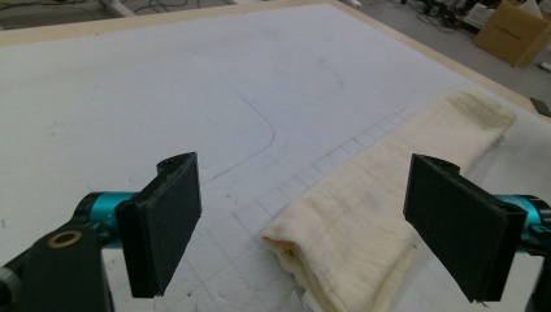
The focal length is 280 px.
From where this photo was taken, how far away is point (181, 22)? Answer in mm. Digits only.
358
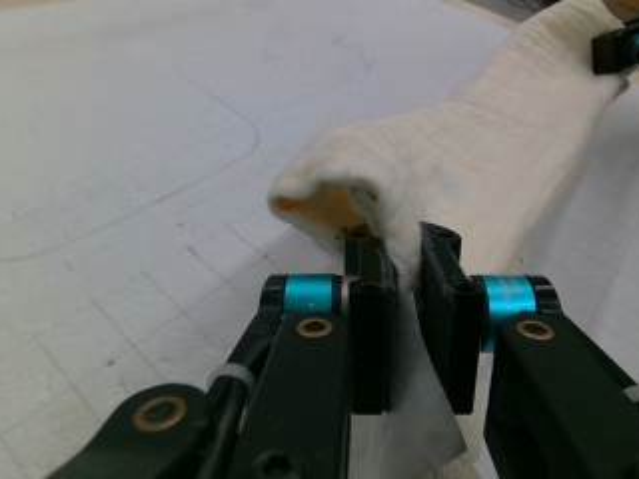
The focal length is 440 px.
From where this photo was taken, how far away is point (556, 340)? Answer in mm. Digits only.
65
